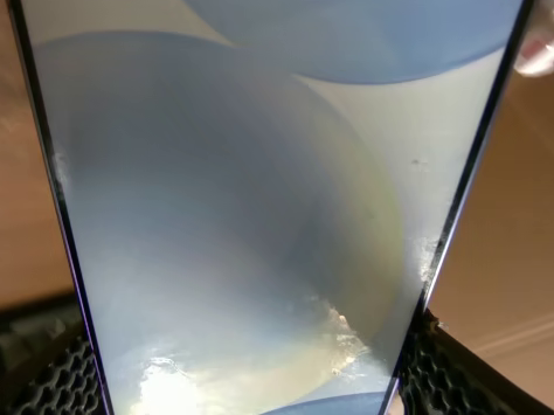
<question>gripper to the phone move?? left right up down fwd back</question>
<answer>Move the gripper 0.006 metres to the right, 0.054 metres up and 0.001 metres forward.</answer>
